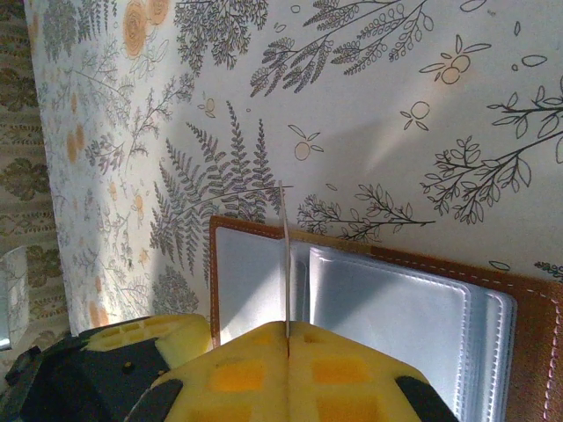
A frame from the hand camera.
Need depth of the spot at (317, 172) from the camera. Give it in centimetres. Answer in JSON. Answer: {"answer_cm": 14.2}
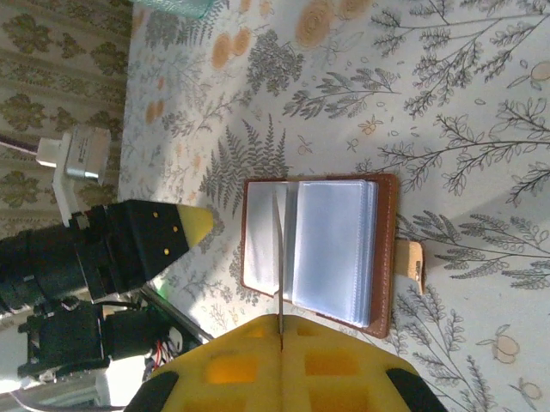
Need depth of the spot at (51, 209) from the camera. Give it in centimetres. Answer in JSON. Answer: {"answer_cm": 65.4}
